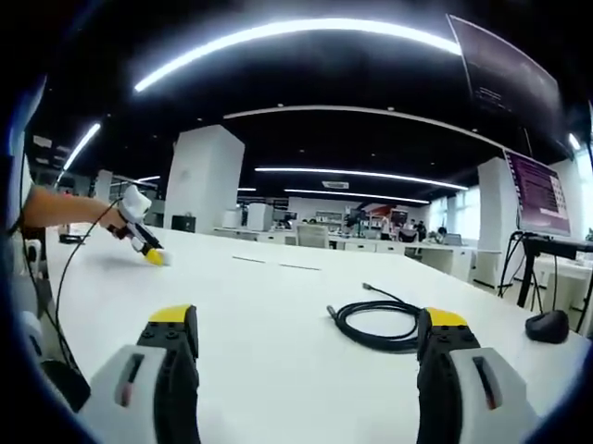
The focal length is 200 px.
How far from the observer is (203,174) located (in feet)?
9.611

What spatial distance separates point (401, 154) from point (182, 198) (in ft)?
15.004

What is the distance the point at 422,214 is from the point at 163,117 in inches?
275.08

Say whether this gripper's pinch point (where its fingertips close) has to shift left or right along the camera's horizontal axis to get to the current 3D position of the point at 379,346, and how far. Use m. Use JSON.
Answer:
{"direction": "right", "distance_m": 0.067}

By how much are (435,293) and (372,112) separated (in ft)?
9.439

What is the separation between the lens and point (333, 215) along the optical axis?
5.192 meters

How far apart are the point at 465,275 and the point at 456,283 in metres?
2.786

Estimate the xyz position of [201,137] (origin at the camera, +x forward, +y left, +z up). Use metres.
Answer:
(3.015, 1.973, 1.679)

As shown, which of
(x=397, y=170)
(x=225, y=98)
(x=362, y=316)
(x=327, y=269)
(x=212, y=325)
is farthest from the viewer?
(x=397, y=170)

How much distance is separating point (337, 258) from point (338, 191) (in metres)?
4.486

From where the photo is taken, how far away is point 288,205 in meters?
5.307

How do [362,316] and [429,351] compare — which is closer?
[429,351]

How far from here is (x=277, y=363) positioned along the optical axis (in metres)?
0.144

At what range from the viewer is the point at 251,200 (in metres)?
5.384

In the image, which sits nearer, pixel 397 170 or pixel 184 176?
pixel 184 176

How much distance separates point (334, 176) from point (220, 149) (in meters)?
3.036

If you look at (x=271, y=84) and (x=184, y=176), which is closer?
(x=271, y=84)

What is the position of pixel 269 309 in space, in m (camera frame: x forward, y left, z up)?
(0.265, 0.055, -0.122)

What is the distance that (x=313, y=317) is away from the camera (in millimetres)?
251

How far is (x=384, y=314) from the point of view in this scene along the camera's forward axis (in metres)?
0.266

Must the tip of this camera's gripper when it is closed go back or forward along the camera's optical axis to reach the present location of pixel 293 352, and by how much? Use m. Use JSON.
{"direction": "forward", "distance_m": 0.036}

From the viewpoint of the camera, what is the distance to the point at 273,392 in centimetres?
10.4

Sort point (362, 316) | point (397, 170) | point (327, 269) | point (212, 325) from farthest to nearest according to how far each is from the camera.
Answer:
point (397, 170) → point (327, 269) → point (362, 316) → point (212, 325)

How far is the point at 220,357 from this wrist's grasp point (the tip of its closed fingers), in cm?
11.0

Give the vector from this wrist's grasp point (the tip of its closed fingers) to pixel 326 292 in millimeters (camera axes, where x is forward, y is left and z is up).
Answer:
(239, -28, -75)

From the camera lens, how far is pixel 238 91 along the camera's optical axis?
226.6cm

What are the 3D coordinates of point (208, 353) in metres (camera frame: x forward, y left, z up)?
(0.136, 0.091, -0.119)
